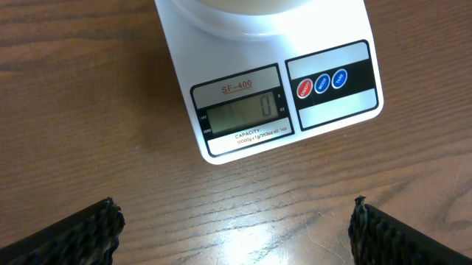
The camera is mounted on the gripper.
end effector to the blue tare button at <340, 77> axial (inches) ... 4.5
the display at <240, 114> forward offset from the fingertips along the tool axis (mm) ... 97
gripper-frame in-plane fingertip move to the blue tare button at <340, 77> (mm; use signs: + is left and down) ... -80, -29
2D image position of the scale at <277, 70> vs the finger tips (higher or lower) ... higher
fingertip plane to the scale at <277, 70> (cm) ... 11.1
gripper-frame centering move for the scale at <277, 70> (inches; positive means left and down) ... -1.2, -1.4
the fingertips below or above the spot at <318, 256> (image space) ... above
